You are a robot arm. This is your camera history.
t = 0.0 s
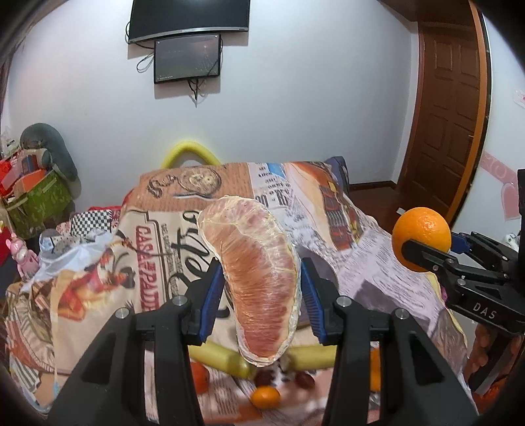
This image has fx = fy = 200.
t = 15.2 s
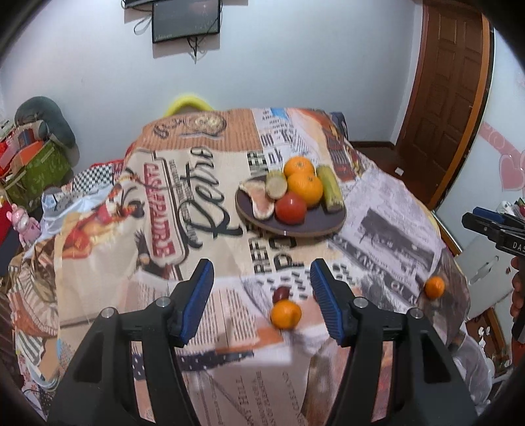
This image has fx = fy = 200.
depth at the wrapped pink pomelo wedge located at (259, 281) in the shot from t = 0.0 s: 4.3 inches
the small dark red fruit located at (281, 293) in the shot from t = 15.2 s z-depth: 8.8 inches
